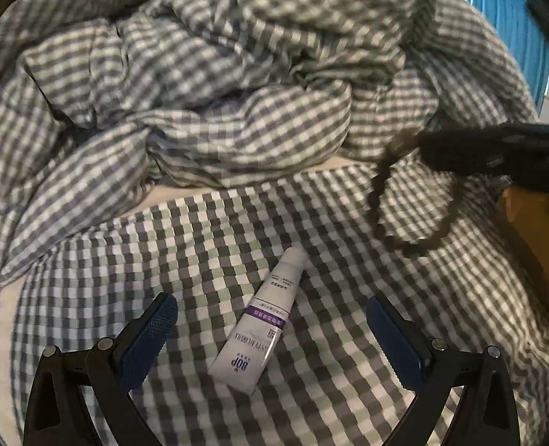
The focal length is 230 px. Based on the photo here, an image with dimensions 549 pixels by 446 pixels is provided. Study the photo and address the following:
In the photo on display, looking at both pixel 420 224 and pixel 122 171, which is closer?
pixel 122 171

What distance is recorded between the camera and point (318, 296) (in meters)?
0.169

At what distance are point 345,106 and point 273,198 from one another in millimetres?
150

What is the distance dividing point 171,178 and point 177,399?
0.744ft

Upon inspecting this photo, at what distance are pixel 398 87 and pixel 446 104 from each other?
8.9 cm

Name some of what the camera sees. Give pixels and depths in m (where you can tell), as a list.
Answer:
- grey-and-white checked bedsheet (355, 366): 0.127 m
- purple band (265, 316)

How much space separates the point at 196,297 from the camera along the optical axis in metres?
0.167

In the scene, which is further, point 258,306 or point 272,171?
point 272,171

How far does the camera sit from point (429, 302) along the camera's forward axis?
16.1 centimetres

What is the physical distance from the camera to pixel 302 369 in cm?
12.8

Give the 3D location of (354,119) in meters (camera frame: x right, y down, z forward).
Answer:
(0.110, -0.142, 0.281)

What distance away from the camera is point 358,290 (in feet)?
0.572

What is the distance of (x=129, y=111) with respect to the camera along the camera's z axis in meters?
0.191

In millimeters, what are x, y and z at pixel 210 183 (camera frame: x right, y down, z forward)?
(-71, -44, 251)

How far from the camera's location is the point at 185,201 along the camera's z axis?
217 mm

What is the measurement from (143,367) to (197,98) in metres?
0.241

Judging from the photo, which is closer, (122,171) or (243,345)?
(243,345)

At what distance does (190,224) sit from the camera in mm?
215
